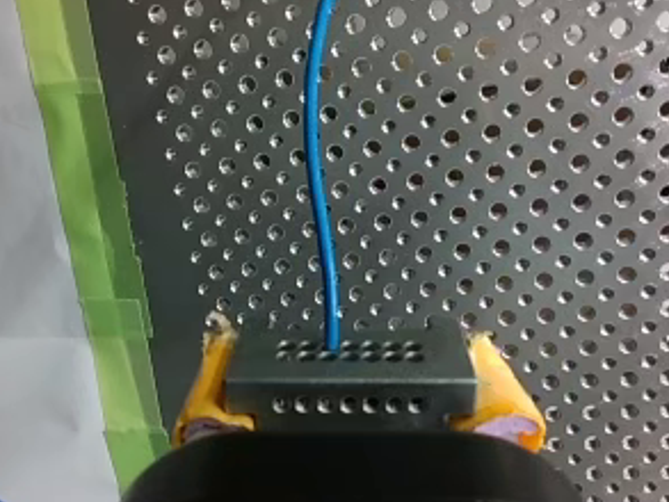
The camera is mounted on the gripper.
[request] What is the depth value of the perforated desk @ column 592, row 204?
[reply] 0.343 metres from the camera.
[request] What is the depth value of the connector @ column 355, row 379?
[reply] 0.108 metres from the camera.
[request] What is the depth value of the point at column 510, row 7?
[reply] 0.322 metres from the camera.
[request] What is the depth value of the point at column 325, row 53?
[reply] 0.343 metres from the camera.
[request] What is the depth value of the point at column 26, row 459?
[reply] 0.471 metres from the camera.
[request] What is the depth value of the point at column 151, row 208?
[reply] 0.389 metres from the camera.
